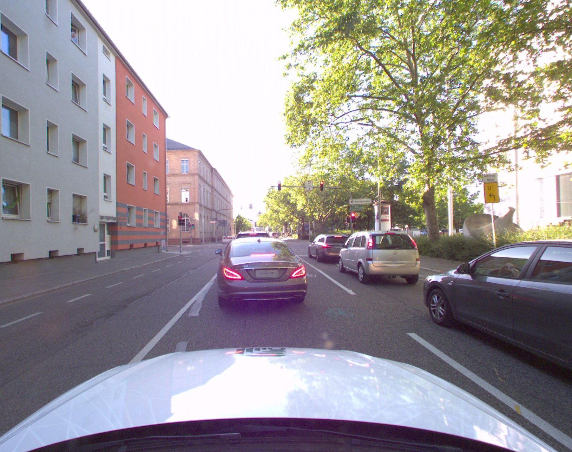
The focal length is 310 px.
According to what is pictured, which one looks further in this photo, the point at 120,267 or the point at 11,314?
the point at 120,267

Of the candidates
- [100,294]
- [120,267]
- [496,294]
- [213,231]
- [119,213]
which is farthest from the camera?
[213,231]

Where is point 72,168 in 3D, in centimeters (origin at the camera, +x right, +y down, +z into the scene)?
(-977, -258, 1311)

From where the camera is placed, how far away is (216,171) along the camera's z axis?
190 feet

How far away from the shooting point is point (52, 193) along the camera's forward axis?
12103mm

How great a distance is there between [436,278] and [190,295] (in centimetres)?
547

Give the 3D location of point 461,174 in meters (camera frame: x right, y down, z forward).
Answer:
(11.77, -3.42, 22.35)

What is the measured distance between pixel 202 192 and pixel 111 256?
27.6 m

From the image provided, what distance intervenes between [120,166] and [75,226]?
19.7ft

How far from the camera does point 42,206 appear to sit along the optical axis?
438 inches

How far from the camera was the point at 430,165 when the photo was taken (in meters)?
17.7

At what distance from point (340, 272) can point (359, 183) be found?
125 feet

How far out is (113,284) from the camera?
948cm

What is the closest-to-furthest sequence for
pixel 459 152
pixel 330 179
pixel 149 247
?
pixel 459 152, pixel 149 247, pixel 330 179

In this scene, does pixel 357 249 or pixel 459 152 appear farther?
pixel 459 152

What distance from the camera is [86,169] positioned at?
14.3 metres

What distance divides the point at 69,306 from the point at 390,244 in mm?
8859

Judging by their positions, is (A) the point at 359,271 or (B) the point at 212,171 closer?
(A) the point at 359,271

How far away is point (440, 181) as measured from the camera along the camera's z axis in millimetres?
18911

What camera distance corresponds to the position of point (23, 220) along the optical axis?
33.2 feet

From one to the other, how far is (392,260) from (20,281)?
1198cm

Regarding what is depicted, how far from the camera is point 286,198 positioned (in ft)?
218

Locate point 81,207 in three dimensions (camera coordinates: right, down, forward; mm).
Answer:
(-10099, -880, 14210)
